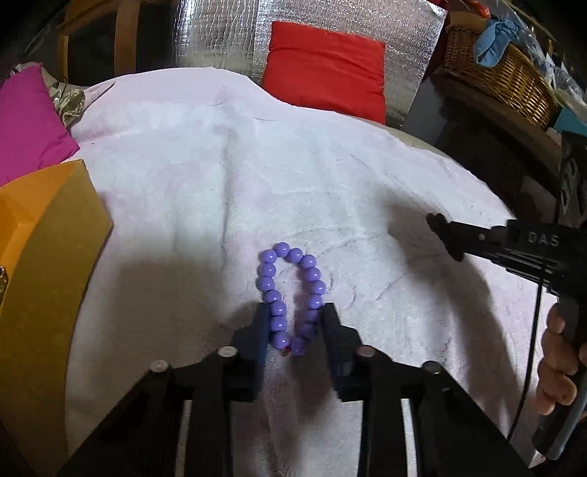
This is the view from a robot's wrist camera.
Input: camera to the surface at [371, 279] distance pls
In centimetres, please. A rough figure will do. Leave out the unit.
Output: 15
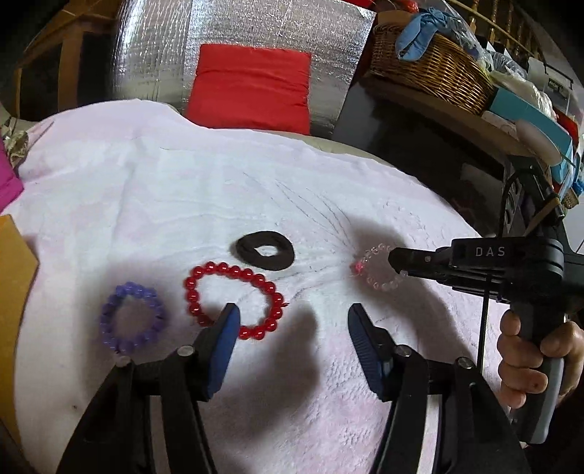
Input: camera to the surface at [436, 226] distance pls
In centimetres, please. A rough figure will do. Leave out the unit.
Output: 33
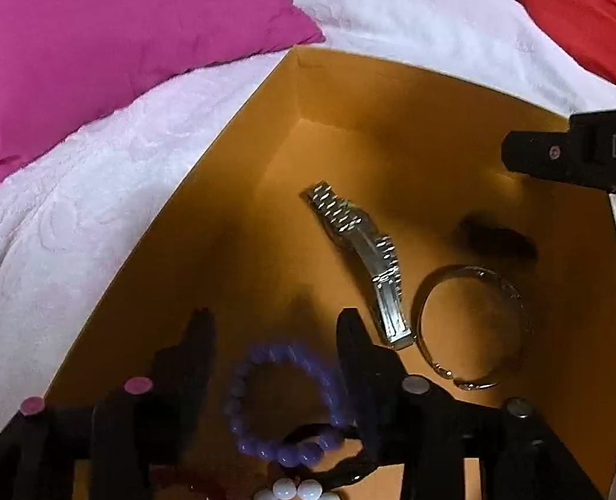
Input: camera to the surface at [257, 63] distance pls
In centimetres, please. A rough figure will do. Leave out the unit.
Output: 31
